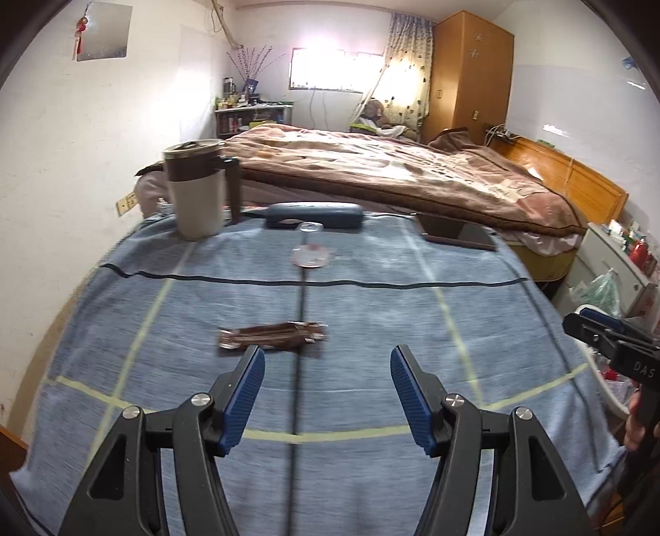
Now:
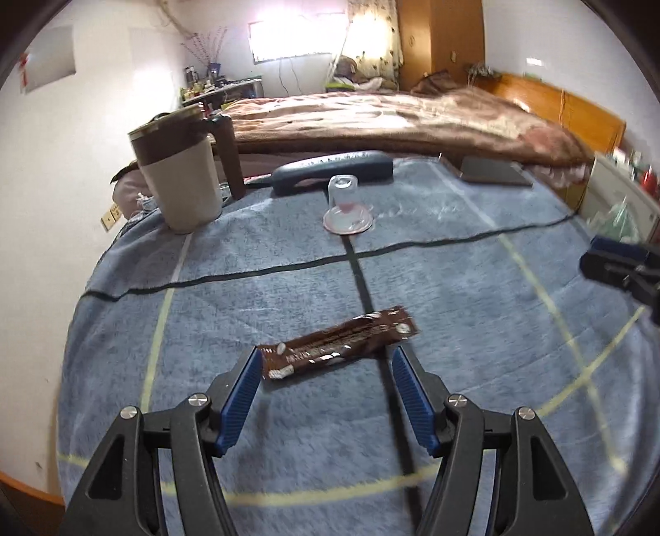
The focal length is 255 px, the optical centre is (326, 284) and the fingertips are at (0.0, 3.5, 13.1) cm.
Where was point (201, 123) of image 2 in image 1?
[218, 160]
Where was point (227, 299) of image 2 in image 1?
[208, 294]
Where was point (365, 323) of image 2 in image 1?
[292, 327]
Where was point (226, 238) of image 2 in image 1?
[219, 252]
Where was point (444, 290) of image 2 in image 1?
[363, 319]
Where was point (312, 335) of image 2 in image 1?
[256, 328]
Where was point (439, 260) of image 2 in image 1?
[369, 298]
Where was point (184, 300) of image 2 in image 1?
[179, 289]
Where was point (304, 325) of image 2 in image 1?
[255, 322]
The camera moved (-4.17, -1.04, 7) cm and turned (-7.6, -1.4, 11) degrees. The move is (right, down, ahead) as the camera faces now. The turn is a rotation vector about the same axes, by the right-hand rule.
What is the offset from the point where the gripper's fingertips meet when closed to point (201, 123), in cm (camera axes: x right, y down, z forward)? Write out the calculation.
Same point in image 1: (218, 160)
Lens distortion: too large to triangulate
Estimated depth: about 18.1 cm
Right of the camera: about -11.7 cm
Down from the camera: about -15.1 cm
From the fingertips = (right, down, depth) - fingertips = (-11.7, -15.1, 18.1) - (0.0, 3.5, 13.1) = (-11.7, -18.6, 5.0) cm
Between the fingers? no
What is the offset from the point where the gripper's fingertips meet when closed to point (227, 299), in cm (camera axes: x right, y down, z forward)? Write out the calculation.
Same point in image 1: (208, 294)
Lens distortion: too large to triangulate
Estimated depth: about 17.8 cm
Right of the camera: about -7.4 cm
Down from the camera: about 1.1 cm
From the fingertips = (right, down, depth) - fingertips = (-7.4, 1.1, 17.8) - (0.0, 3.5, 13.1) = (-7.4, -2.4, 4.7) cm
Between the fingers? no
